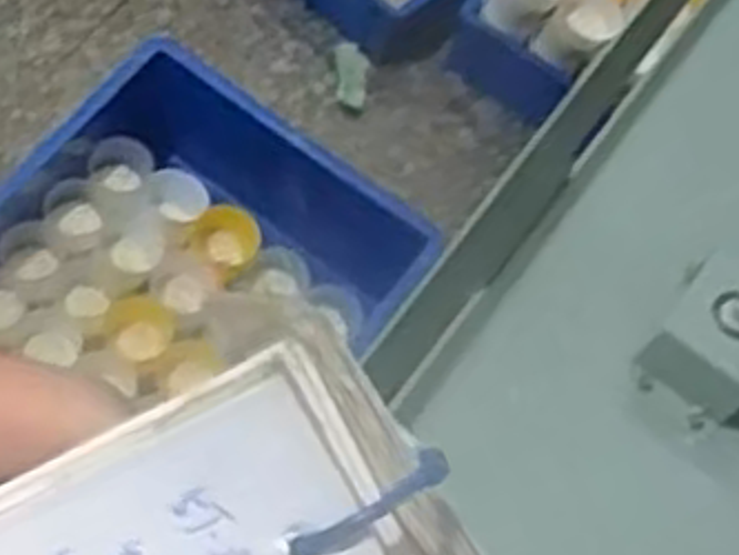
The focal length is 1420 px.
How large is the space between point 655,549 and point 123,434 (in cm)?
61.2

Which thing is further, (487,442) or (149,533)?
(487,442)

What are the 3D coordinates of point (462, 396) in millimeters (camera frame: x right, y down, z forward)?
(51, 65, 793)

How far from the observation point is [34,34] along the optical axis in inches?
57.71

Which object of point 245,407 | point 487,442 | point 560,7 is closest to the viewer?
point 245,407

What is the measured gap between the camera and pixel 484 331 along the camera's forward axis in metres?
0.810

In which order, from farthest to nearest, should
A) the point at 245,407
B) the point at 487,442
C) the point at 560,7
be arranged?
the point at 560,7
the point at 487,442
the point at 245,407

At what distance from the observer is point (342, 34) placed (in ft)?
4.905

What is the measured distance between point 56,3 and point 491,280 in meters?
0.840

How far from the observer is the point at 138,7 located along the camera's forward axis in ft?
4.946

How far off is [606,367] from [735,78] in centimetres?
22.1

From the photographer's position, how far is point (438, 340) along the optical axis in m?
0.800

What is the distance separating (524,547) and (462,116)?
0.784 m

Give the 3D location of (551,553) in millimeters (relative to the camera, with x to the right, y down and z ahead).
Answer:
(94, 145, 766)

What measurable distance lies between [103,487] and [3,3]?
1351 mm

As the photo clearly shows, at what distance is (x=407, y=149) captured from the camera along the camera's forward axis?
1503 mm

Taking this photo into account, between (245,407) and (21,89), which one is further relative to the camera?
(21,89)

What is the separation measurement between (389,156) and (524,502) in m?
0.777

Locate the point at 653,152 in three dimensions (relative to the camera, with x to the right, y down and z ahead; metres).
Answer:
(0.172, -0.077, 0.882)

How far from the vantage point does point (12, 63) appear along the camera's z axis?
144.8cm

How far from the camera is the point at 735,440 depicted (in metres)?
0.808

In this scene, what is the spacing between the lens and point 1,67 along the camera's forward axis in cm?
144.5
